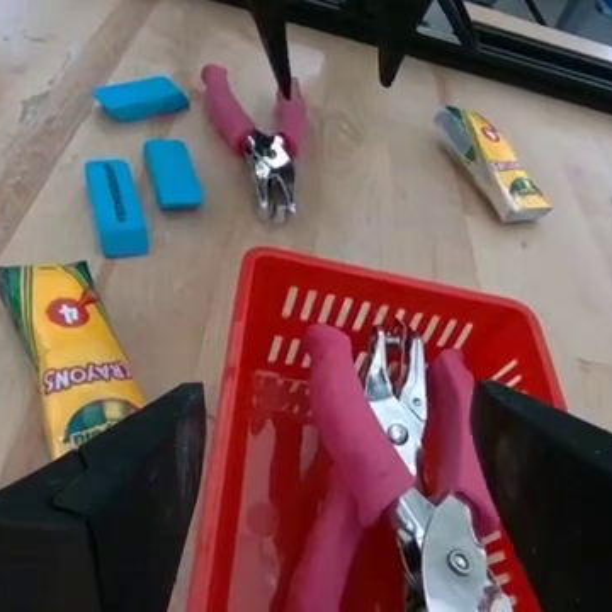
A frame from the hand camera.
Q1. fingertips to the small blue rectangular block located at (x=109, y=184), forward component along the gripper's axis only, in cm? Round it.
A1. roughly 18 cm

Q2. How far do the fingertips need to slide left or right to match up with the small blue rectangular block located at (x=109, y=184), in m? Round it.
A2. 0.10 m left

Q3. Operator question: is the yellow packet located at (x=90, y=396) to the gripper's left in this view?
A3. yep

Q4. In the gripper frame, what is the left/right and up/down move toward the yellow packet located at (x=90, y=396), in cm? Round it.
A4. 8 cm left, then 4 cm down

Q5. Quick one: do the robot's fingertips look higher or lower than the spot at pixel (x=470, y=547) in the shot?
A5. higher

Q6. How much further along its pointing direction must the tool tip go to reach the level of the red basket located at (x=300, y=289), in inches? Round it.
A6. roughly 4 in

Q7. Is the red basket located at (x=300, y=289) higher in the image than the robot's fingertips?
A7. yep

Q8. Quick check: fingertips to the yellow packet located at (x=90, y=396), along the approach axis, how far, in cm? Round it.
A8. roughly 7 cm

